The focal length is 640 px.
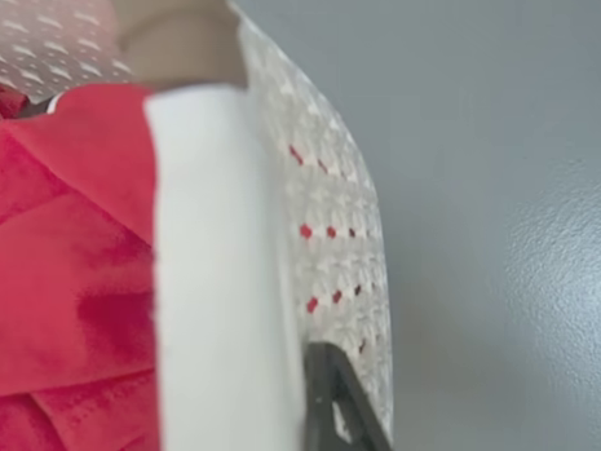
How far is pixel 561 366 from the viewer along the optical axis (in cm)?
27.1

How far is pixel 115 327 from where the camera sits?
0.14 meters

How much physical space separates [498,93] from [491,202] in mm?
46

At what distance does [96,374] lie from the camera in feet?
0.46

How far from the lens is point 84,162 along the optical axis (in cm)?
15.1

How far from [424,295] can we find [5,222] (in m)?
0.19

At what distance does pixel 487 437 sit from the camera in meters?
0.28

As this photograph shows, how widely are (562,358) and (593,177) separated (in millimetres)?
76

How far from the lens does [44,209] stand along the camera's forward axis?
0.492ft

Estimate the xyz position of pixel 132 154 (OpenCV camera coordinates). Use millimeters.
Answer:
(-40, -17, 153)

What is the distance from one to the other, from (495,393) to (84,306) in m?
0.20

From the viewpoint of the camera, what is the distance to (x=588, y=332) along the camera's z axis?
26.9 centimetres

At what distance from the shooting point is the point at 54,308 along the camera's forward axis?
141 mm

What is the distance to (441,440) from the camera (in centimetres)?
28.0

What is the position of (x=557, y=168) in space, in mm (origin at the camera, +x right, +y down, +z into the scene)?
(108, -23, 277)

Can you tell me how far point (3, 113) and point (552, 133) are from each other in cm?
21.4

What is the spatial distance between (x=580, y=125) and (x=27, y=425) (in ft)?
0.79

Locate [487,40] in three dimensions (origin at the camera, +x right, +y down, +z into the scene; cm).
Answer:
(7.9, -7.7, 28.5)
